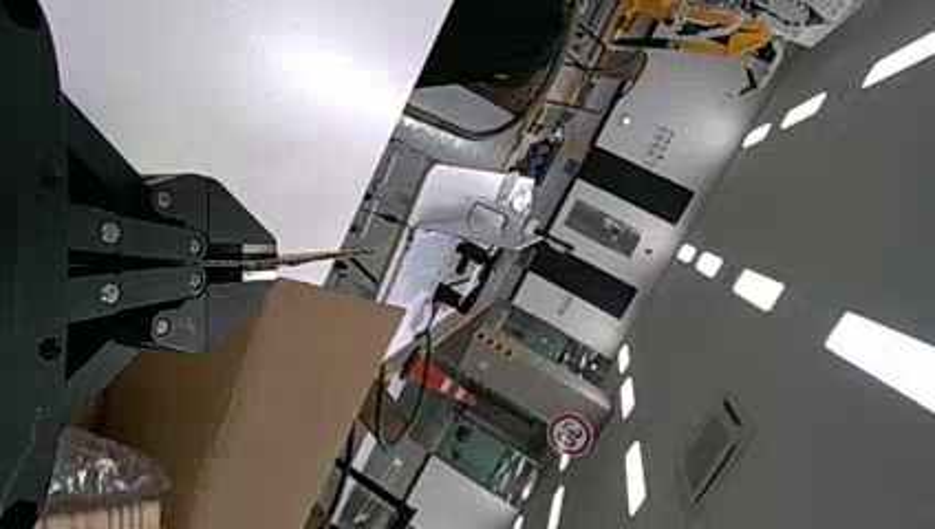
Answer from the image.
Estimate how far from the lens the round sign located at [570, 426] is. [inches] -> It's roughly 189.0 inches from the lens.
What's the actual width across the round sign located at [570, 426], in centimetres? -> About 45.4 centimetres, judging by the image.
